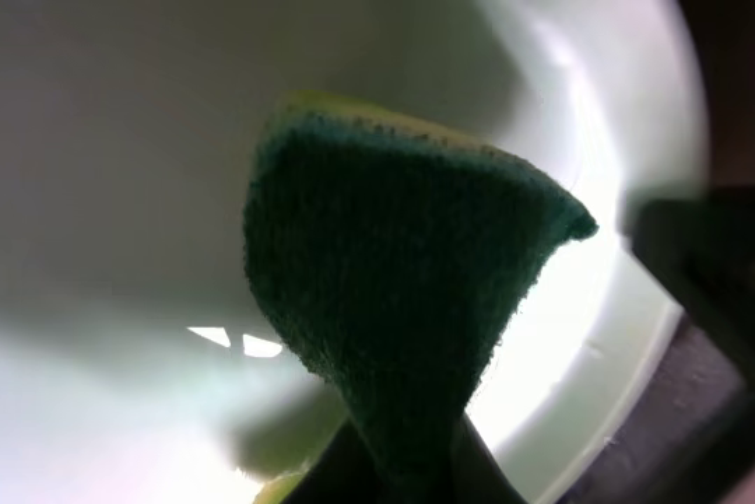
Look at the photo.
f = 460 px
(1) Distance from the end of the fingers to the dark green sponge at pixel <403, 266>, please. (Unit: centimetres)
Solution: 4.4 centimetres
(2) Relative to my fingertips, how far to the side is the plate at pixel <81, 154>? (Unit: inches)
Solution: 2.0 inches left
